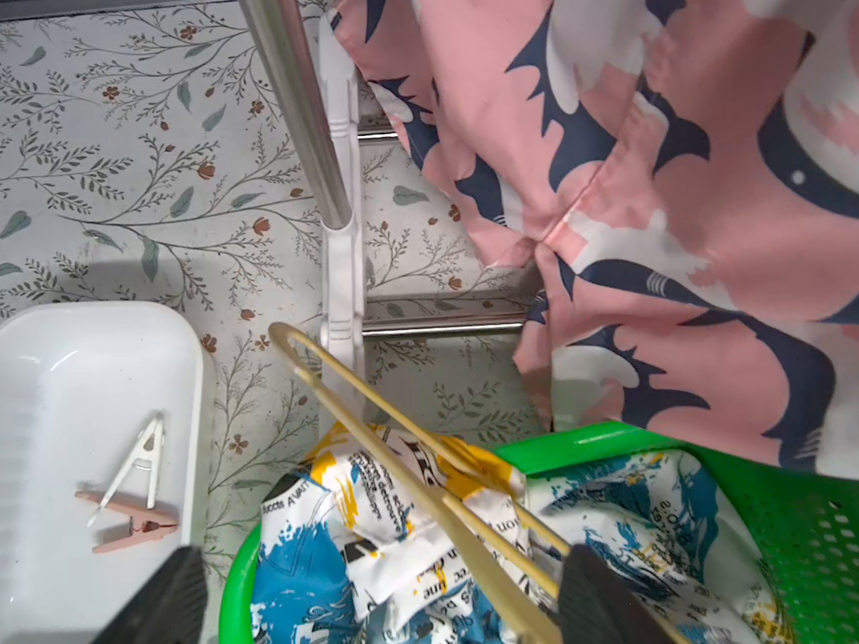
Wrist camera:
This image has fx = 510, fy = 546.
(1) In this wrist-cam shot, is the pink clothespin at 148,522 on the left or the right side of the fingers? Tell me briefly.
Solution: Going by the photo, left.
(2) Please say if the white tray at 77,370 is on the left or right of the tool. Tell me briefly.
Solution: Left, I think.
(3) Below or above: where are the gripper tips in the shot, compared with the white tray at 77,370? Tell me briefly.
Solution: In the shot, the gripper tips are below the white tray at 77,370.
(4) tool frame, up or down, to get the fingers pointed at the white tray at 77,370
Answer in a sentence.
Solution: For pointing at the white tray at 77,370, the required vertical shift in gripper coordinates is down.
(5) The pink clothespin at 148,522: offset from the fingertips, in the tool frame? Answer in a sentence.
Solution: Shift 168 millimeters left, 226 millimeters down and 197 millimeters forward.
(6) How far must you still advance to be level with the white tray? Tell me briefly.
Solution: Approx. 274 millimeters.
